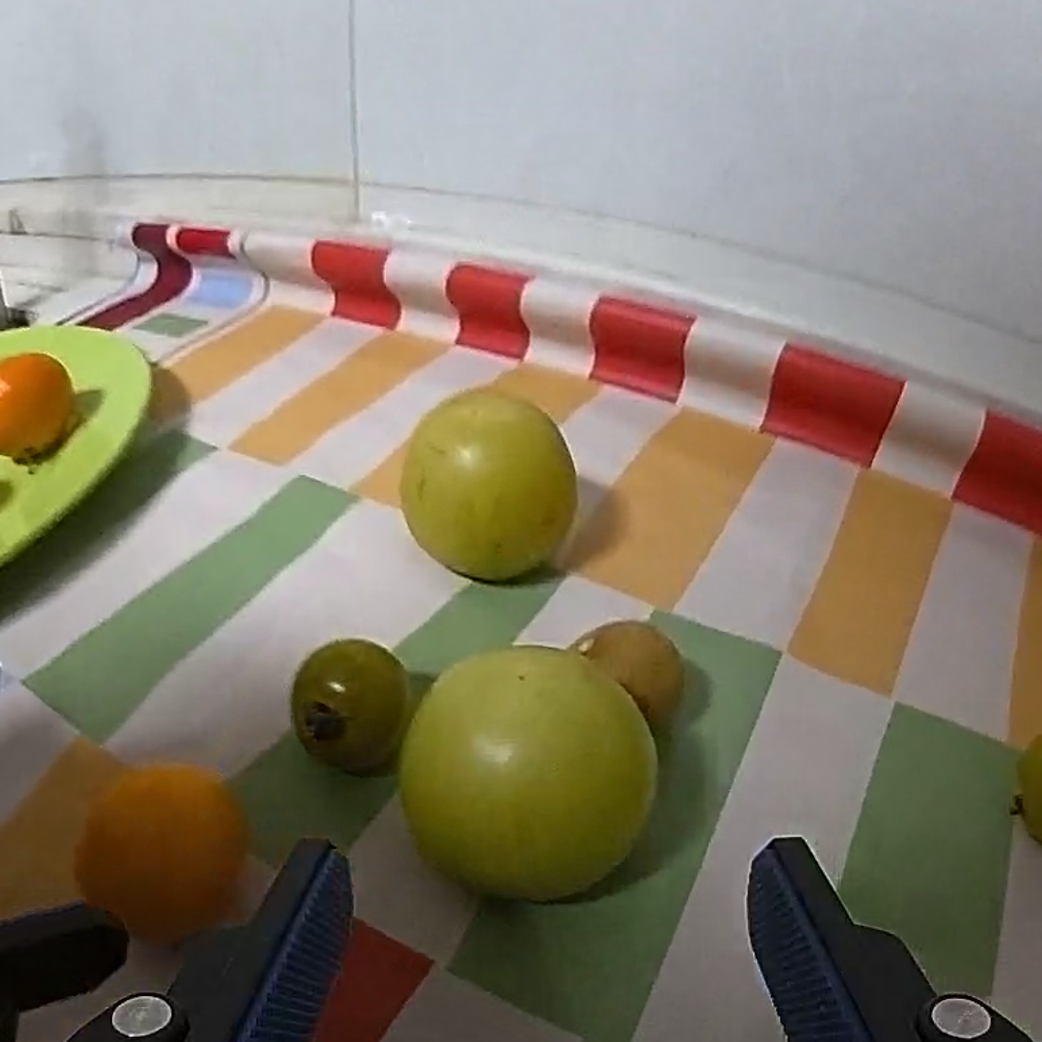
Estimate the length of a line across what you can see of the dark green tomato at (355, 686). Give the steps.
Real size ≈ 2.8 cm
Endpoints: (330, 767), (369, 642)
Size in pixels = √((369 − 330)² + (767 − 642)²) = 131 px
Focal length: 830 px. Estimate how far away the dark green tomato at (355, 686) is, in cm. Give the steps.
Depth = focal length × real size ÷ size in pixels = 830 × 2.8 ÷ 131 = 17.7 cm
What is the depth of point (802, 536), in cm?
25.4
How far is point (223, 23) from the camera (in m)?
0.30
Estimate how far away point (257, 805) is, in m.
0.17
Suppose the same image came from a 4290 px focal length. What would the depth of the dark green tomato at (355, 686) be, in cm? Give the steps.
Depth = focal length × real size ÷ size in pixels = 4290 × 2.8 ÷ 131 = 91.7 cm
